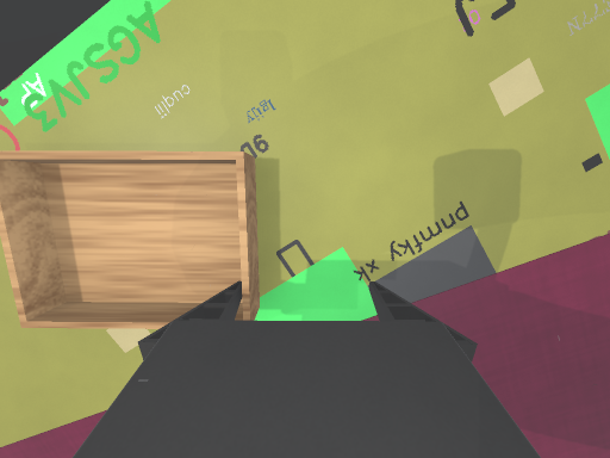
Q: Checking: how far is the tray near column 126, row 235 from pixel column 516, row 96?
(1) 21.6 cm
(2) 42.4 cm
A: 1
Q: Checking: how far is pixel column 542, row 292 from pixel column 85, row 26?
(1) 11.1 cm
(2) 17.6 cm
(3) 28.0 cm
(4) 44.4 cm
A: 3
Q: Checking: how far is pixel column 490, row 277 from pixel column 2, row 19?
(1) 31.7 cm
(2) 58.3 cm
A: 2
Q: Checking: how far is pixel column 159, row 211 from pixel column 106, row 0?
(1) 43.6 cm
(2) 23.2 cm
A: 1
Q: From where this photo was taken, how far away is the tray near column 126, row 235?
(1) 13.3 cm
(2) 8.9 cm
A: 1
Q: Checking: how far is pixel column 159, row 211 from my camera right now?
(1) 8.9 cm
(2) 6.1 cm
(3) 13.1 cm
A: 3
